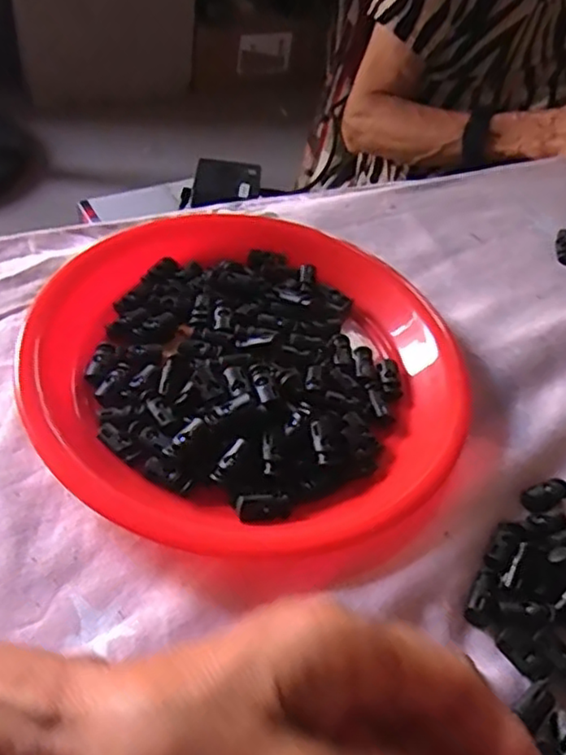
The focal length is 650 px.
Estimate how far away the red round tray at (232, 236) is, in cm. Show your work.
Edge pixels: (14, 387), (470, 387)
Actual size ≈ 27.7 cm
Size in pixels = 470 - 14 = 456 px
Depth = focal length · actual size / size in pixels = 650 · 27.7 / 456 = 39.5 cm
